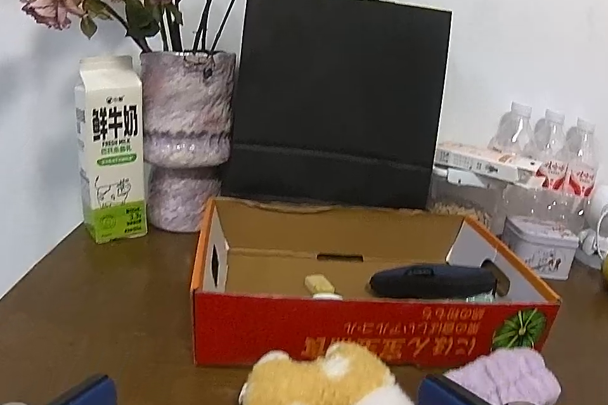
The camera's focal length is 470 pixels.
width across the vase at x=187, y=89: 109 mm.
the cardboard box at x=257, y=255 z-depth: 577 mm.
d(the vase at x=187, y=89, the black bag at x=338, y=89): 183 mm.
